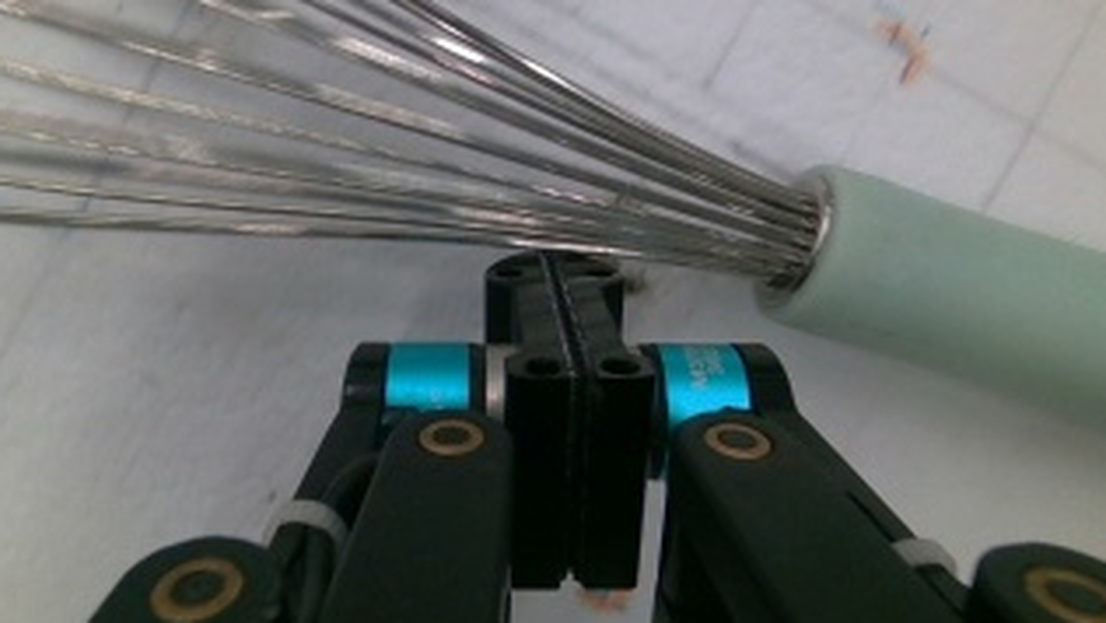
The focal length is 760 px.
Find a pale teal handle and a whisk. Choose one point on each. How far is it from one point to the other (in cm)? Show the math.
Pale teal handle: pixel (1076, 327), depth ~ 11.1 cm
Whisk: pixel (82, 47), depth ~ 11.9 cm
Offset in the image plane ~ 15.7 cm
Depth offset = 11.9 - 11.1 = 0.8 cm
Total distance = sqrt(offset in the image plane**2 + depth offset**2) = sqrt(15.7**2 + 0.8**2) = 15.7 cm
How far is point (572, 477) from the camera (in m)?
0.08
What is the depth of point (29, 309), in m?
0.12
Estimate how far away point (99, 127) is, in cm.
11.9
